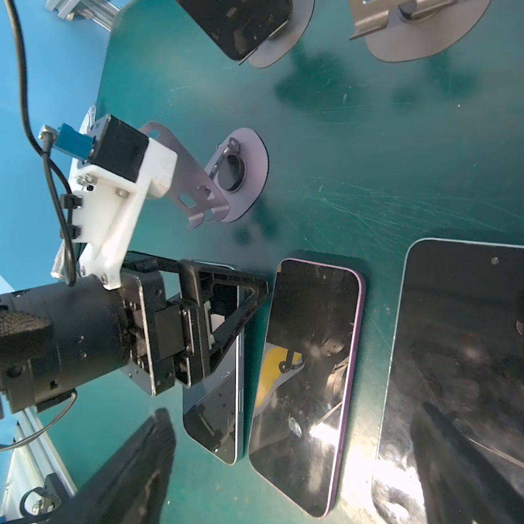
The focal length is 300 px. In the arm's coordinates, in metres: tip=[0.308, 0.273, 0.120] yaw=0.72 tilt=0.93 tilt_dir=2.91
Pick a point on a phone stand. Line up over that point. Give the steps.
Phone stand: at (412, 29)
Spot straight below the gripper: (393, 380)
Offset right in the image ~ 0.033 m
Offset up in the image ~ 0.209 m
Image right, in the arm's axes = (cos(yaw), sin(yaw)) = (cos(0.72), sin(0.72)) = (0.752, 0.659)
Image up, in the arm's axes = (-sin(yaw), cos(yaw)) = (-0.659, 0.752)
Move = offset right * image right + offset up * image up = 0.033 * (0.752, 0.659) + 0.209 * (-0.659, 0.752) = (-0.113, 0.179) m
Goal = tip + move = (0.308, 0.273) + (-0.113, 0.179) = (0.195, 0.452) m
Distance to move = sqrt((-0.113)**2 + 0.179**2) = 0.212 m
Lined up to begin with (within 0.02 m)? 0.212 >= 0.02, so no
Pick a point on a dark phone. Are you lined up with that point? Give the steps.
Dark phone: at (481, 322)
Spot straight below the gripper: (393, 380)
Offset right in the image ~ 0.047 m
Offset up in the image ~ 0.028 m
Image right, in the arm's axes = (cos(yaw), sin(yaw)) = (cos(0.72), sin(0.72)) = (0.752, 0.659)
Image up, in the arm's axes = (-sin(yaw), cos(yaw)) = (-0.659, 0.752)
Move = offset right * image right + offset up * image up = 0.047 * (0.752, 0.659) + 0.028 * (-0.659, 0.752) = (0.017, 0.052) m
Goal = tip + move = (0.308, 0.273) + (0.017, 0.052) = (0.325, 0.325) m
Distance to move = sqrt(0.017**2 + 0.052**2) = 0.055 m
Lined up (within 0.02 m)? 0.055 >= 0.02, so no
